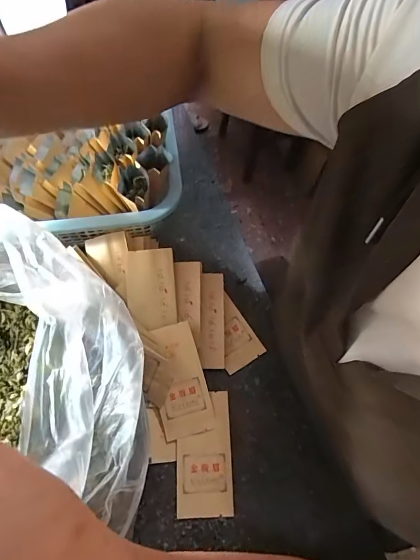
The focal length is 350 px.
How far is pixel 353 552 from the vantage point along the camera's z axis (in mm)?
301

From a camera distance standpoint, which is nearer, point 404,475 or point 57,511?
point 57,511

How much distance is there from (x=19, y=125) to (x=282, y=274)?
36.4 cm

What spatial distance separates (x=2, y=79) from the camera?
0.21 metres

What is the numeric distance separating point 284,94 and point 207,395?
27.8cm

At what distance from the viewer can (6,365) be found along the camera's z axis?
274mm

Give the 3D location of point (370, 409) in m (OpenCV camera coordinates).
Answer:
(0.117, 0.094, 0.257)

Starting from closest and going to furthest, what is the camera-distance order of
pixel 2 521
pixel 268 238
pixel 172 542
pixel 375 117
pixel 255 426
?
pixel 2 521 < pixel 375 117 < pixel 172 542 < pixel 255 426 < pixel 268 238

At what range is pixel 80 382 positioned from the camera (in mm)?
230

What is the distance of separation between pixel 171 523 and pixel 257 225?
1.23 metres

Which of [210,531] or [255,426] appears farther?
[255,426]

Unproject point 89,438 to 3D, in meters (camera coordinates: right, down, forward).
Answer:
(-0.076, 0.101, 0.223)

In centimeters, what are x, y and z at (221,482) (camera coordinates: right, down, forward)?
(1.1, 19.2, 33.4)

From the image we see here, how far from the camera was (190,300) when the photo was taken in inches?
15.37

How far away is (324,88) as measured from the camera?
0.25 meters

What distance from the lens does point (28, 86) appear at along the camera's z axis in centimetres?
22.2

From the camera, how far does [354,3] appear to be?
0.23 m

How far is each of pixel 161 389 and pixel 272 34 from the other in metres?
0.32

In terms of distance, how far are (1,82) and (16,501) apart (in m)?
0.23

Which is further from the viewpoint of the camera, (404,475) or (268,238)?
(268,238)

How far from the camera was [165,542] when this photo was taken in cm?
31.3

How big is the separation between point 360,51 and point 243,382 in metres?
0.31

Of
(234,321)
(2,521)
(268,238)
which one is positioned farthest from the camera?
(268,238)
